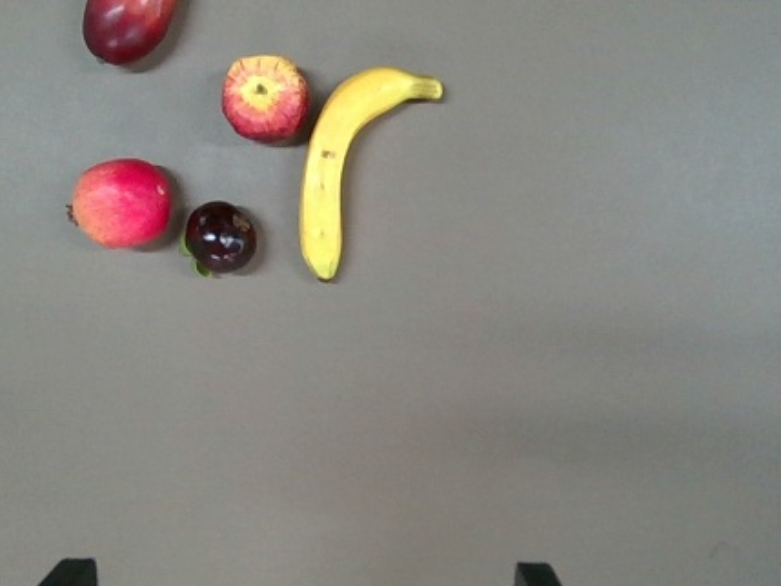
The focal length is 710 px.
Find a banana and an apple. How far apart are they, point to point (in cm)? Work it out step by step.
Banana: at (374, 91), depth ≈ 57.4 cm
Apple: at (264, 88), depth ≈ 55.1 cm
Offset in the image plane ≈ 8.6 cm
Depth offset = 57.4 - 55.1 = 2.3 cm
Total distance = √(offset in the image plane² + depth offset²) = √(8.6² + 2.3²) = 8.9 cm
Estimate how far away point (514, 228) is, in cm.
61.7
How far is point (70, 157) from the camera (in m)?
0.628
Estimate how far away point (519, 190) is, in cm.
61.2
